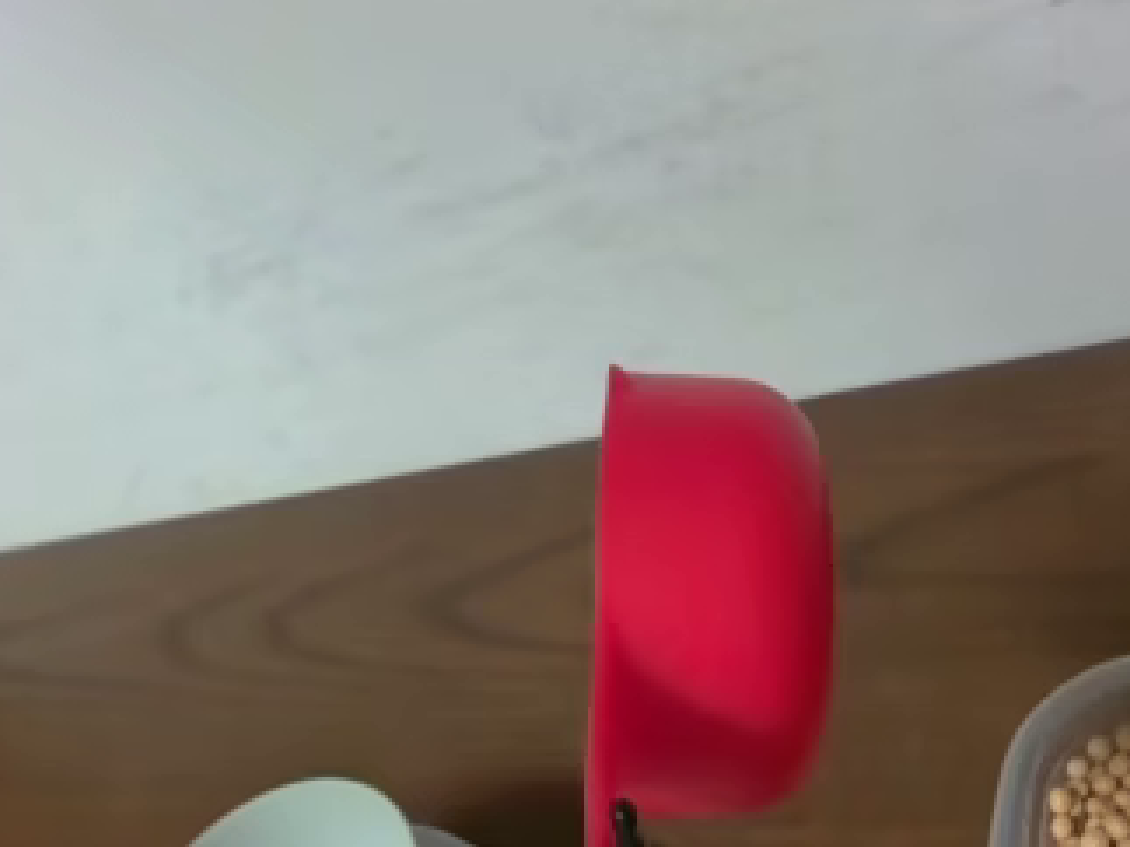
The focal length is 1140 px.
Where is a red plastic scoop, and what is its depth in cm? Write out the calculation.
Position in the image: (715, 547)
Endpoints: (594, 664), (828, 675)
Size in pixels = √((828 − 594)² + (675 − 664)²) = 234 px
Real size ≈ 2.1 cm
Depth = focal length × real size ÷ size in pixels = 1140 × 2.1 ÷ 234 = 10.2 cm
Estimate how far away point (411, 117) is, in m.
0.48
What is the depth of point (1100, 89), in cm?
39.5
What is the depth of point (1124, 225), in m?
0.43
